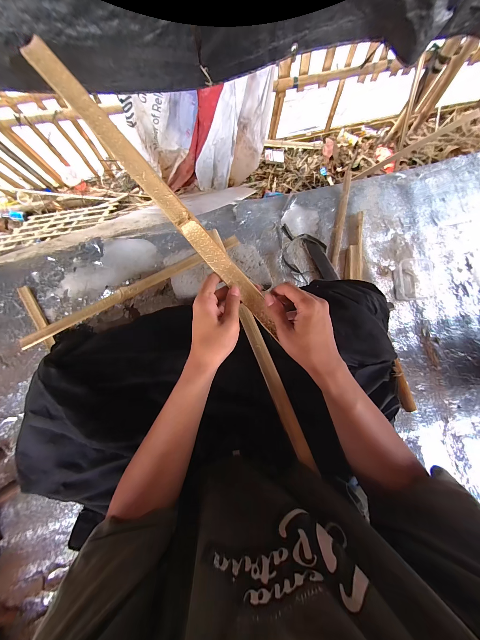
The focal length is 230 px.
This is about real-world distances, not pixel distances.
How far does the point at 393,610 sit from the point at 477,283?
741 mm

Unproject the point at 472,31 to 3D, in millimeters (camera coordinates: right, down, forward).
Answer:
(729, -903, 719)

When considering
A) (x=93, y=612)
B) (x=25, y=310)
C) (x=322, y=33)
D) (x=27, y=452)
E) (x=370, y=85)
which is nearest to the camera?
(x=93, y=612)

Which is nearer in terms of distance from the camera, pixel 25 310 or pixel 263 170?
pixel 25 310

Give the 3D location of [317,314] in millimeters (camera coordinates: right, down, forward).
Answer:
(100, -7, 295)

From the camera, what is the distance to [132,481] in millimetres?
291

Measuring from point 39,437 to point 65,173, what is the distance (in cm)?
140.8

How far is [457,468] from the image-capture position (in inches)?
21.73

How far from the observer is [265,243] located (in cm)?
64.1

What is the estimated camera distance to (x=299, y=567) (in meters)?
0.223

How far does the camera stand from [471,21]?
692mm

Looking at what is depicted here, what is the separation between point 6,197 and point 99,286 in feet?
4.302

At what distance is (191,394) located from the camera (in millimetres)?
294

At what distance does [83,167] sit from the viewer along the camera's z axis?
1205 mm

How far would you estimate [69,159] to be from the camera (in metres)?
1.153

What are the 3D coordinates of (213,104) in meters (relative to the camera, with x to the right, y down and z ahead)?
(-0.092, -0.751, 0.800)

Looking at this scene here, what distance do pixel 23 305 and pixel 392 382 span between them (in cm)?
82.6

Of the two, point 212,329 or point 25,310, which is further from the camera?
point 25,310

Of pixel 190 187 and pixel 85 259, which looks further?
pixel 190 187

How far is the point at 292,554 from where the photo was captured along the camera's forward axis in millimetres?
239

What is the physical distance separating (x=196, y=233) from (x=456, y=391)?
71.5cm

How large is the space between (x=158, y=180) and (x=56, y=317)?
1.537ft

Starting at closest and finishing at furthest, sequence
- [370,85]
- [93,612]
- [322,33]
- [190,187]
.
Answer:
[93,612] < [322,33] < [190,187] < [370,85]
